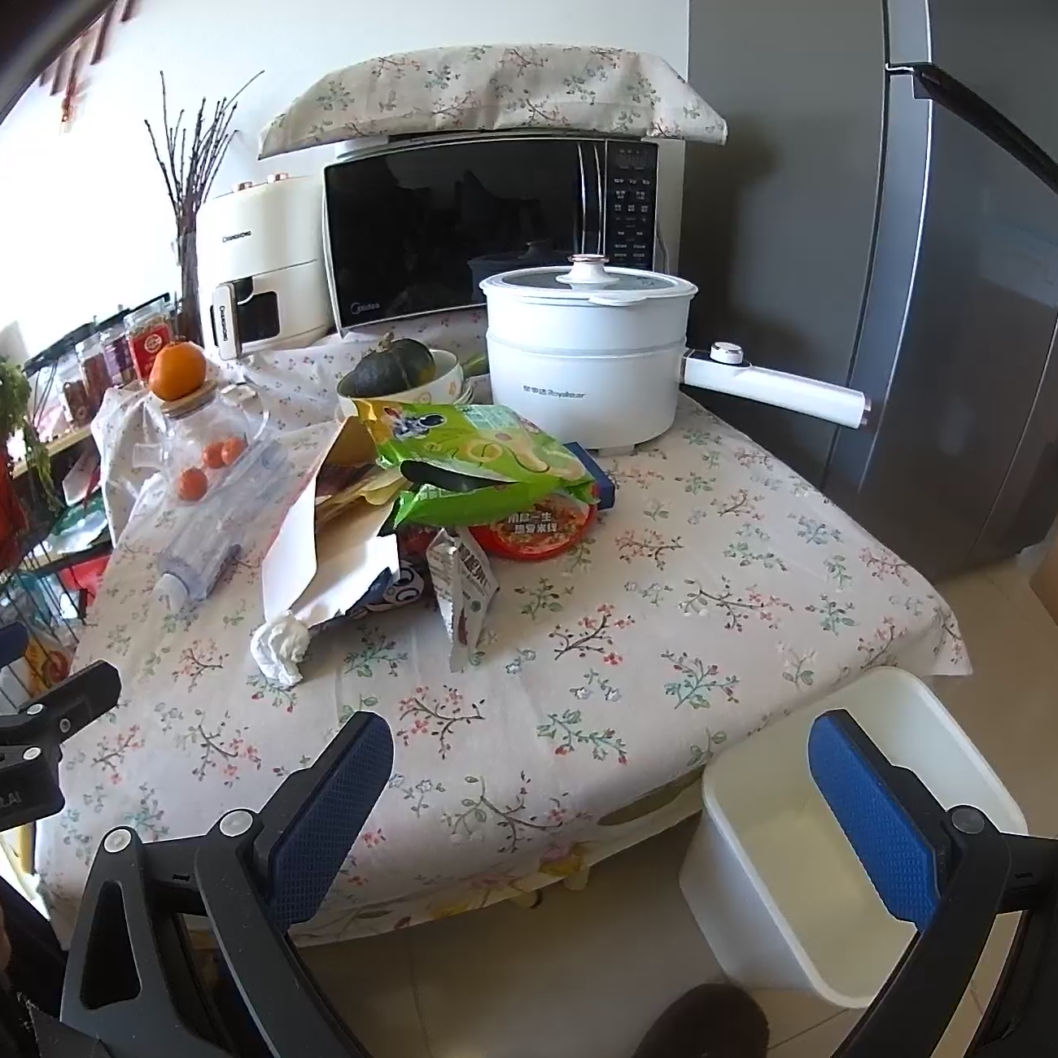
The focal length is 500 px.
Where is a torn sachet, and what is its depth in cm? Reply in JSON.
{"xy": [463, 595], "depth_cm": 32.0}
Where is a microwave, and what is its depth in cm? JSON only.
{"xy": [486, 229], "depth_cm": 53.5}
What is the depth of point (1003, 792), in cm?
27.5
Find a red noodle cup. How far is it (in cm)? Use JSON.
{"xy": [536, 534], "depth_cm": 39.1}
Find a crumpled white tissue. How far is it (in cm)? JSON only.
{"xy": [280, 648], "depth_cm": 27.9}
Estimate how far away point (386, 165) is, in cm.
42.4
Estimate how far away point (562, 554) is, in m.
0.400
